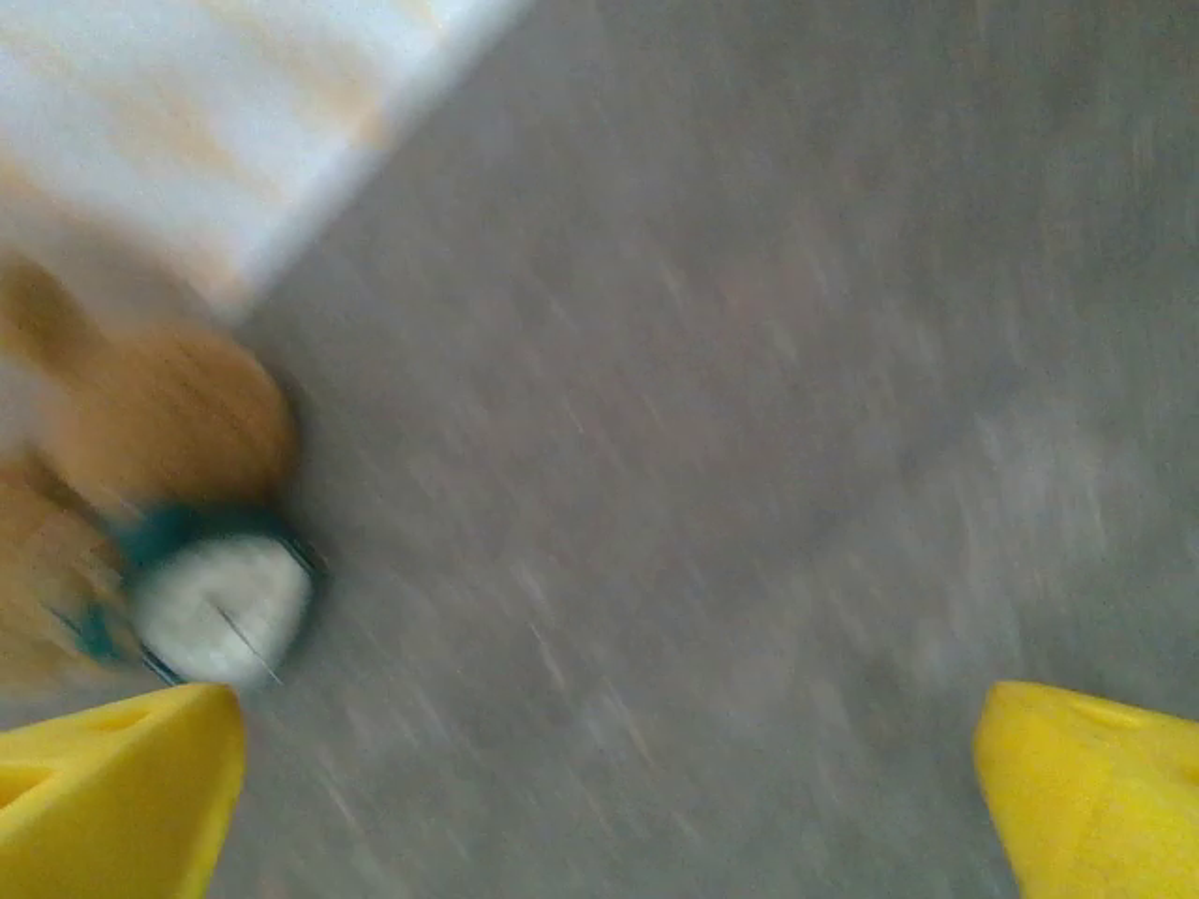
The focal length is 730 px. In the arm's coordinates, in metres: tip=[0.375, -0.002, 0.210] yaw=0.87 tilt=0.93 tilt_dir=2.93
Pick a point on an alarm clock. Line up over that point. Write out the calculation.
Alarm clock: at (216, 609)
Where the gripper would land: (902, 702)
Error right in the picture ≈ -0.299 m
Error up in the picture ≈ 0.042 m
Picture right, in the arm's axes = (cos(yaw), sin(yaw)) = (cos(0.87), sin(0.87)) = (0.645, 0.764)
Picture up, in the arm's axes = (-sin(yaw), cos(yaw)) = (-0.764, 0.645)
Move = error right × picture right + error up × picture up = -0.299 × (0.645, 0.764) + 0.042 × (-0.764, 0.645) = (-0.225, -0.201) m
Target = tip + move = (0.375, -0.002) + (-0.225, -0.201) = (0.150, -0.203) m
Distance to move = √((-0.225)² + (-0.201)²) = 0.302 m
Lined up before moving (within 0.02 m)? 0.302 ≥ 0.02, so no
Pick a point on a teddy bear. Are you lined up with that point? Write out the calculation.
Teddy bear: at (160, 422)
Where the gripper would land: (902, 702)
Error right in the picture ≈ -0.308 m
Error up in the picture ≈ 0.128 m
Picture right, in the arm's axes = (cos(yaw), sin(yaw)) = (cos(0.87), sin(0.87)) = (0.645, 0.764)
Picture up, in the arm's axes = (-sin(yaw), cos(yaw)) = (-0.764, 0.645)
Move = error right × picture right + error up × picture up = -0.308 × (0.645, 0.764) + 0.128 × (-0.764, 0.645) = (-0.296, -0.153) m
Target = tip + move = (0.375, -0.002) + (-0.296, -0.153) = (0.079, -0.155) m
Distance to move = √((-0.296)² + (-0.153)²) = 0.333 m
Lined up (within 0.02 m)? 0.333 ≥ 0.02, so no
